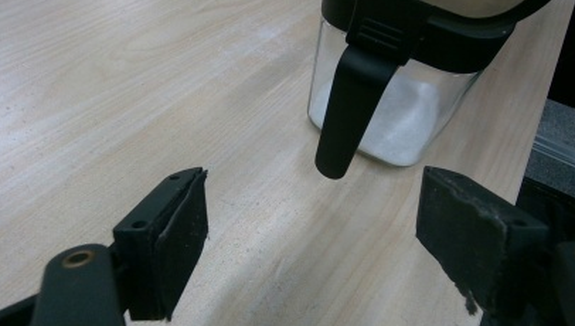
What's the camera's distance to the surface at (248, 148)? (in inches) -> 6.9 inches.
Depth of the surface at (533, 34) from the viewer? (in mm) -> 276 millimetres.
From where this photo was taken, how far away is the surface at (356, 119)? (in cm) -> 11.6 centimetres.
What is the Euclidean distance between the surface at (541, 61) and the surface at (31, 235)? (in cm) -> 36.1 centimetres.
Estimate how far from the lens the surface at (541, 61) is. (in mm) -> 250 millimetres.
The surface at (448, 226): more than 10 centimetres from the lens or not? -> No.
